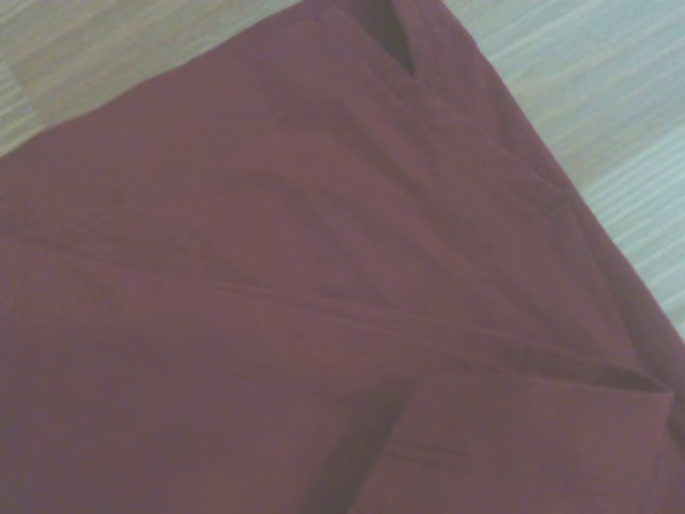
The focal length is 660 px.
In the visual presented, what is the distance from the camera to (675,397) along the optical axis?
6.91 inches

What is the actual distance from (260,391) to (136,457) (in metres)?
0.039

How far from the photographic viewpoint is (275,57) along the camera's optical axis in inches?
7.37

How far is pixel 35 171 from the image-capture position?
188mm

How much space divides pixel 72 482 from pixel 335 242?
0.101 metres

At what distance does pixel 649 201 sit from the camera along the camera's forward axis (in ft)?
0.589

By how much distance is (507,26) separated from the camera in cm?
18.6

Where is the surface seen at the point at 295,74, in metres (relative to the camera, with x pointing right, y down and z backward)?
(-0.013, -0.052, -0.186)

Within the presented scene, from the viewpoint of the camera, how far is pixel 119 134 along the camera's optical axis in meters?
0.187

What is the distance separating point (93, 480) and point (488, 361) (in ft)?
0.386

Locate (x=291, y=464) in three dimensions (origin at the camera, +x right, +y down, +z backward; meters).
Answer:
(-0.014, 0.059, -0.190)

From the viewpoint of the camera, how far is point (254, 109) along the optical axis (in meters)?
0.186

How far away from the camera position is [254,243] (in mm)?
182

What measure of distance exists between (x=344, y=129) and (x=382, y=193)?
0.83 inches
